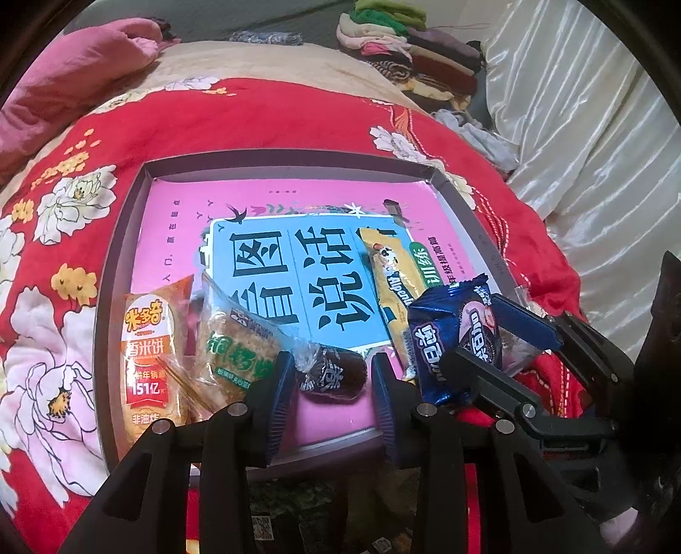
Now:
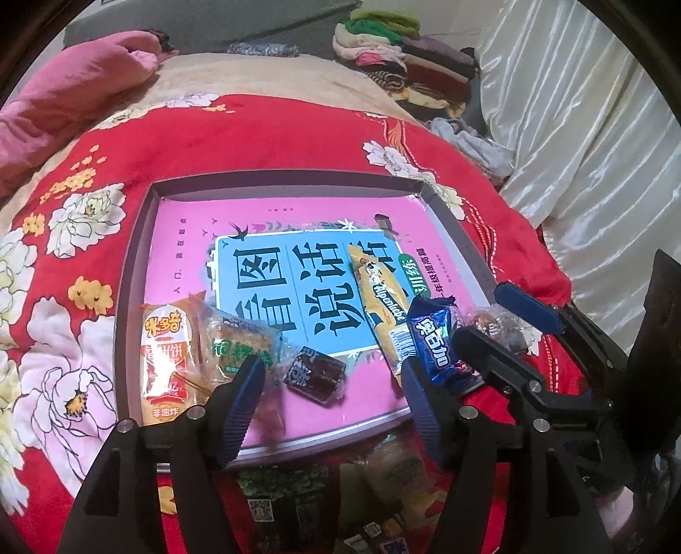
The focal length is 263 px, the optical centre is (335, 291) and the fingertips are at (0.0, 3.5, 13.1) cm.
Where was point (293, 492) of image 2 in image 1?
[296, 508]
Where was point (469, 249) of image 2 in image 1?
[483, 240]
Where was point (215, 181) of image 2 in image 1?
[212, 161]
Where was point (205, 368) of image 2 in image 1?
[194, 366]
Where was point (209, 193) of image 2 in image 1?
[205, 174]
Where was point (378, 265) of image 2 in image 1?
[394, 252]
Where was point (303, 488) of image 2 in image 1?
[306, 503]
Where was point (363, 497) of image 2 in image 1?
[373, 510]
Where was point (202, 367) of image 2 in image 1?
[190, 365]
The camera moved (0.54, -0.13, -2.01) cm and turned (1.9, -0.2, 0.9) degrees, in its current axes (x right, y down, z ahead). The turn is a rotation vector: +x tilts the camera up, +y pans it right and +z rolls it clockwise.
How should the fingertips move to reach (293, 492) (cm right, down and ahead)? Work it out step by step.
Same point in image 1: (296, 508)
Lens distortion: too large to triangulate
Estimated depth ~ 10.7 cm
Right of the camera ~ -2.2 cm
Down from the camera ~ 10.5 cm
From the fingertips = (right, down, depth) - fingertips = (-2.2, 10.5, 10.7) - (0.0, 3.5, 13.1) = (-2.2, 7.0, -2.4) cm
If I closed now, would that point be between the fingertips? no
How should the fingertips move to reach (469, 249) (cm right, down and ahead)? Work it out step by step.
Same point in image 1: (483, 240)
Lens distortion: too large to triangulate
Estimated depth ~ 24.7 cm
Right of the camera ~ 14.0 cm
Down from the camera ~ -4.4 cm
From the fingertips = (right, down, depth) - fingertips = (14.0, -4.4, 24.7) - (0.0, 3.5, 13.1) = (14.0, -7.9, 11.6) cm
If I closed now, would that point be between the fingertips? no
